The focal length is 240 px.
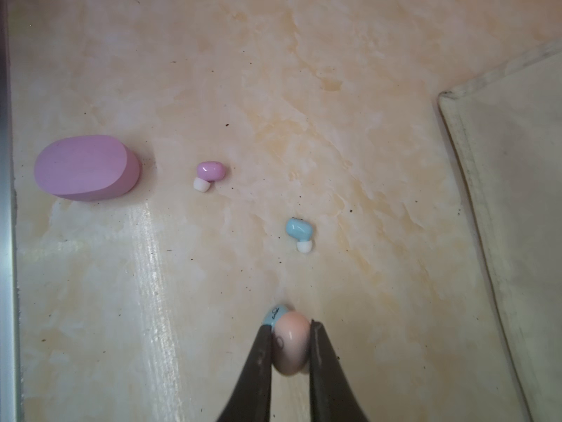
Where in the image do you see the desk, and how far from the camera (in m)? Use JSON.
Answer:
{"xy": [277, 110], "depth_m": 0.215}

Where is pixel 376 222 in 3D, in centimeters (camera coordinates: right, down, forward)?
(8.2, 0.8, 20.0)

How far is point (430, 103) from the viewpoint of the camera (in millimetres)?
231

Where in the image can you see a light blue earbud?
(274, 314)

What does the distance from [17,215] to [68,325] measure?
86 millimetres

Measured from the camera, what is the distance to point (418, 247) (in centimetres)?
19.8

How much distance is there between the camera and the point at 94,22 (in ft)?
0.721

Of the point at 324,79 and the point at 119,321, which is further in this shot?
the point at 324,79

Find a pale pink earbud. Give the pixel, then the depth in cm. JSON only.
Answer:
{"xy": [291, 350], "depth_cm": 8.8}

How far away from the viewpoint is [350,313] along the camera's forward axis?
18.2cm

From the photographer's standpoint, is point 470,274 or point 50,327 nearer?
point 50,327

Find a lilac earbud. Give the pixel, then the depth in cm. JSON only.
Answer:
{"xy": [210, 171], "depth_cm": 18.5}

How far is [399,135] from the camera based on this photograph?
220 mm

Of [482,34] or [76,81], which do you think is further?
[482,34]

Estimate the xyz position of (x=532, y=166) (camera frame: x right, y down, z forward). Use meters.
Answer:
(0.192, -0.031, 0.172)

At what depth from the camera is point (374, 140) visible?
0.710 ft

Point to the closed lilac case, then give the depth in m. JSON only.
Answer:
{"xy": [85, 167], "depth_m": 0.165}

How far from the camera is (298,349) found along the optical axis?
8.8 centimetres

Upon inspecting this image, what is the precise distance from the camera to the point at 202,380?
16.6 centimetres

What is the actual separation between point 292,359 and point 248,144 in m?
0.162

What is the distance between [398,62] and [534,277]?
21.5 centimetres

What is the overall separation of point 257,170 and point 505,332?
9.36 inches
